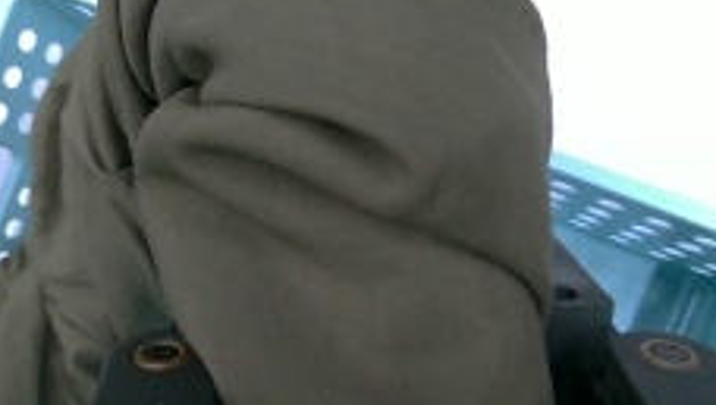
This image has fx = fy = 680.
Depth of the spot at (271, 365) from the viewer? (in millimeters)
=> That's 71 mm.
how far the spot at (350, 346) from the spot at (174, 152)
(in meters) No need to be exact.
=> Close to 0.03 m.
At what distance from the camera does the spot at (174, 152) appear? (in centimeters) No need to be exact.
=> About 8 cm.
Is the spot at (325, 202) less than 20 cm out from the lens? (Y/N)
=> Y
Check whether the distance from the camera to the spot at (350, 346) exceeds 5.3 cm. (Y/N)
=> Y
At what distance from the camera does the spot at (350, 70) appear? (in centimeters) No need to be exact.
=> 7 cm.
